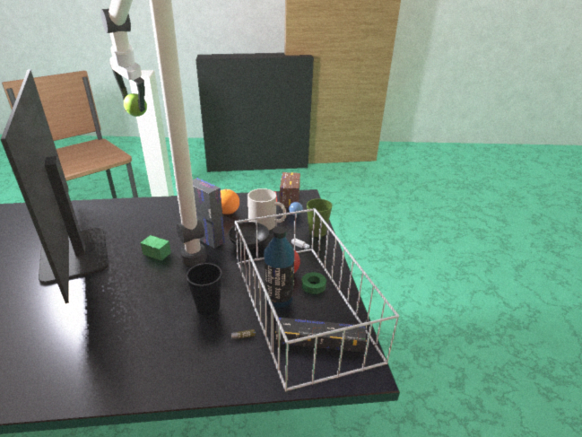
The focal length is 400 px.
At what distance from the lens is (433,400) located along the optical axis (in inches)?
57.52

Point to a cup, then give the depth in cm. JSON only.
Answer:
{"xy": [325, 215], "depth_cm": 114.8}

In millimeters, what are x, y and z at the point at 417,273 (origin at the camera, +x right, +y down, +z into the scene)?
(655, 285, 2093)

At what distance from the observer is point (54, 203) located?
0.937m

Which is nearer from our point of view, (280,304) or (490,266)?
(280,304)

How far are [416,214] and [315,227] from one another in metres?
1.608

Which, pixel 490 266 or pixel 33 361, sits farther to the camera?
pixel 490 266

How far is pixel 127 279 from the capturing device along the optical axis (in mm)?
1001

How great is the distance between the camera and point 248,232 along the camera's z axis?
118.2 centimetres

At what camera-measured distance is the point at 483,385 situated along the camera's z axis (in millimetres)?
1526

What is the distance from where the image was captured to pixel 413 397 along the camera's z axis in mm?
1470

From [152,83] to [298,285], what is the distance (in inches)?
58.34

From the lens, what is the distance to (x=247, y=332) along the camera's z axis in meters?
0.845

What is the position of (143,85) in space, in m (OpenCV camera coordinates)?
(-0.405, -0.363, 1.084)

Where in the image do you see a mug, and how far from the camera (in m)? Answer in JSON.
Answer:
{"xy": [264, 206], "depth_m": 1.168}

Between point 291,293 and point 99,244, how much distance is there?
1.923 ft

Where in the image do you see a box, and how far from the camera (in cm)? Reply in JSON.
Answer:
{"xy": [324, 342], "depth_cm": 82.3}

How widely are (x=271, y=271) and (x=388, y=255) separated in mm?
1461

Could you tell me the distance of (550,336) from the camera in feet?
5.733
